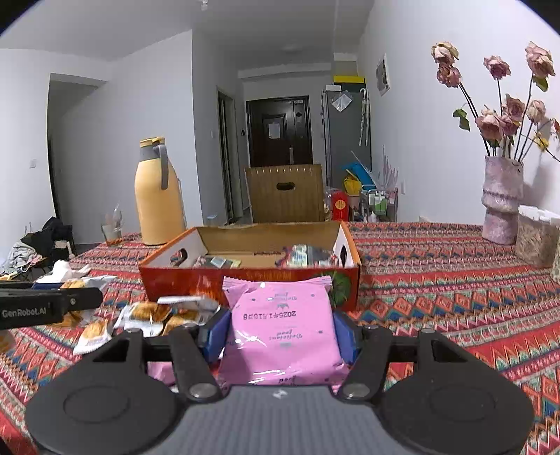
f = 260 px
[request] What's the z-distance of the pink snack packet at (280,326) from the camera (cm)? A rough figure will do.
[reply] The depth is 12 centimeters.
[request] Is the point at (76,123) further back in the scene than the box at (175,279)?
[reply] yes
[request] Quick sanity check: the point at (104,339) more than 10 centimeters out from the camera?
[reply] yes
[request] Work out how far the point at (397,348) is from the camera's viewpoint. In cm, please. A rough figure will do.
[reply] Maybe 9 centimeters.
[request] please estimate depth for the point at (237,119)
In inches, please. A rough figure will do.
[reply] That's 155 inches.
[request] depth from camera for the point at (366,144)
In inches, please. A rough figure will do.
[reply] It's 110 inches away.
